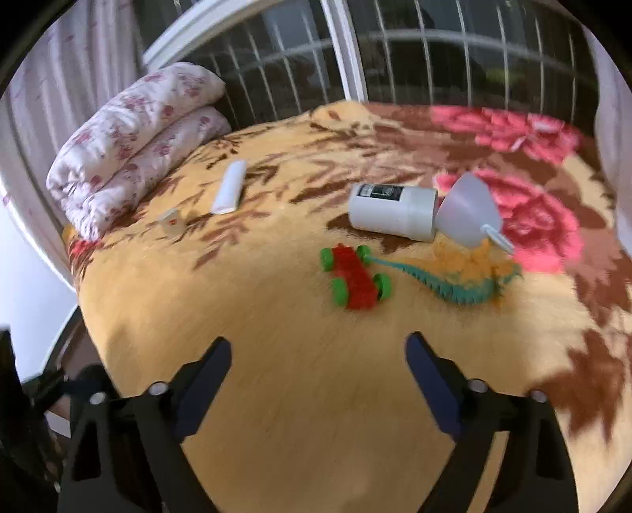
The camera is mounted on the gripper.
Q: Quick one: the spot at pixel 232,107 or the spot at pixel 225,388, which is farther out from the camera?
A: The spot at pixel 232,107.
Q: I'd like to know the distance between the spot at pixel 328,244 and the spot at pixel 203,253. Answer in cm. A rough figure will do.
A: Around 14 cm.
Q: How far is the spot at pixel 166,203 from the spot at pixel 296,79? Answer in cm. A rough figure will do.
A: Around 58 cm.
